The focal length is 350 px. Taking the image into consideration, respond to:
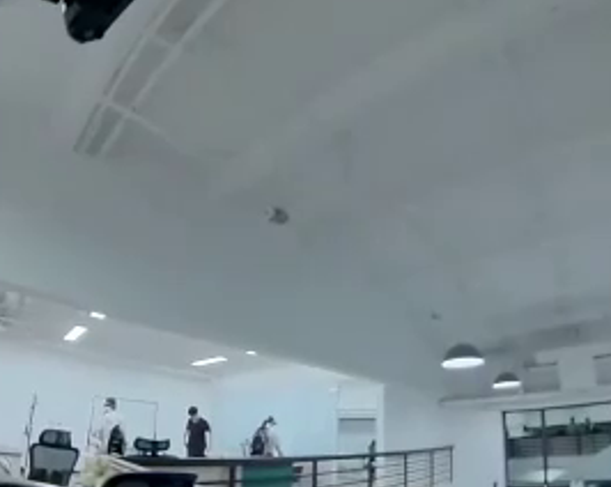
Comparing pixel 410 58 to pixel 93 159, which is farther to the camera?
pixel 93 159

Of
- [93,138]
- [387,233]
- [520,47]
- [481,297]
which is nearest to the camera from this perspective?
[520,47]

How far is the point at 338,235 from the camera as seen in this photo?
12.531ft

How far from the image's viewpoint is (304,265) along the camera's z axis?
3877 mm

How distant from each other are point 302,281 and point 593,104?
3115mm

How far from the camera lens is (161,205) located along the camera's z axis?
9.877 ft

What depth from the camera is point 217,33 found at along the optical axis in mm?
2161

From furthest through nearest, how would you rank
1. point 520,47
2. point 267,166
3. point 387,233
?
point 387,233
point 267,166
point 520,47

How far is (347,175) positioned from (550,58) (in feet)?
5.963

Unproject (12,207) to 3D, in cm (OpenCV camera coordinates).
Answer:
(-213.3, -37.9, 217.3)

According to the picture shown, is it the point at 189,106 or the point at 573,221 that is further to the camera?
the point at 573,221

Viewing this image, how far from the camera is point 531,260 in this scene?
3.750 meters

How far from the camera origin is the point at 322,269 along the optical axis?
402.4cm

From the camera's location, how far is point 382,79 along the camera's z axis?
244.3 cm

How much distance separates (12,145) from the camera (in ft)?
7.580

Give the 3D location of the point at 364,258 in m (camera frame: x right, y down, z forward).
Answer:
(0.688, 0.164, 4.088)

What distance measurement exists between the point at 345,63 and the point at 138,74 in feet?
4.437

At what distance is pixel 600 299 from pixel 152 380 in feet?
21.841

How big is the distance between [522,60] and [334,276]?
2.821m

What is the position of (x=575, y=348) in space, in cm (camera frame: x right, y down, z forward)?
(426.3, 140.5, 448.7)

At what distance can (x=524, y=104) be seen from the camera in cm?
241.2

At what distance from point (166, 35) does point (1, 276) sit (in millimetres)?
1896

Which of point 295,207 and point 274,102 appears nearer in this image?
point 274,102
